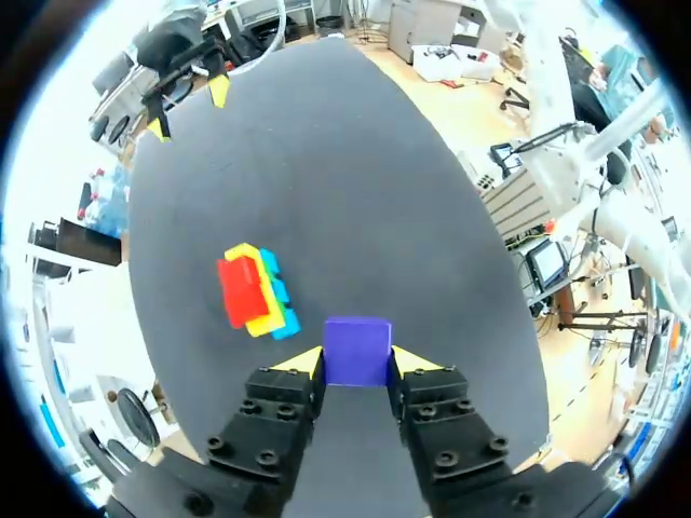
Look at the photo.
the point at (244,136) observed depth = 13 in.
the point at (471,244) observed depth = 12 in.
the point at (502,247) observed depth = 12 in.
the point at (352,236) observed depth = 12 in.
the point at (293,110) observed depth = 14 in.
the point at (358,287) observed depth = 12 in.
